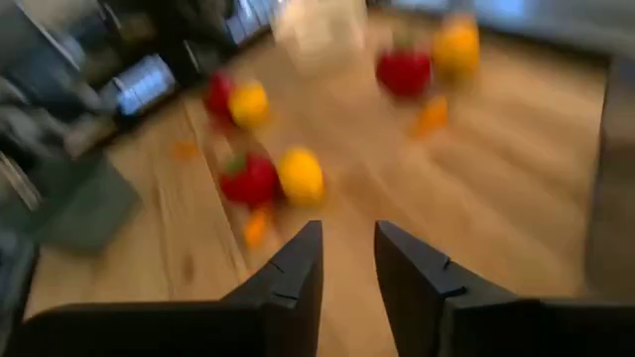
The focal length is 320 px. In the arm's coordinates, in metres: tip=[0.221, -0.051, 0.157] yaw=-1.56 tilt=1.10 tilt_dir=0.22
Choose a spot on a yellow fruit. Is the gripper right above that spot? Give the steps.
Yellow fruit: at (301, 175)
Spot straight below the gripper: (429, 346)
Gap right in the picture ~ -0.090 m
Gap up in the picture ~ 0.161 m
Picture right, in the arm's axes = (cos(yaw), sin(yaw)) = (cos(-1.56), sin(-1.56)) = (0.011, -1.000)
Picture up, in the arm's axes = (-sin(yaw), cos(yaw)) = (1.000, 0.011)
Move = gap right * picture right + gap up * picture up = -0.090 * (0.011, -1.000) + 0.161 * (1.000, 0.011) = (0.160, 0.092) m
Goal = tip + move = (0.221, -0.051) + (0.160, 0.092) = (0.381, 0.041) m
Distance to move = sqrt(0.160**2 + 0.092**2) = 0.185 m
Lined up (within 0.02 m)? 0.185 >= 0.02, so no
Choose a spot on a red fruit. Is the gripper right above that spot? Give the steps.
Red fruit: at (250, 183)
Spot straight below the gripper: (429, 346)
Gap right in the picture ~ -0.146 m
Gap up in the picture ~ 0.162 m
Picture right, in the arm's axes = (cos(yaw), sin(yaw)) = (cos(-1.56), sin(-1.56)) = (0.011, -1.000)
Picture up, in the arm's axes = (-sin(yaw), cos(yaw)) = (1.000, 0.011)
Move = gap right * picture right + gap up * picture up = -0.146 * (0.011, -1.000) + 0.162 * (1.000, 0.011) = (0.160, 0.148) m
Goal = tip + move = (0.221, -0.051) + (0.160, 0.148) = (0.381, 0.097) m
Distance to move = sqrt(0.160**2 + 0.148**2) = 0.218 m
Lined up (within 0.02 m)? 0.218 >= 0.02, so no
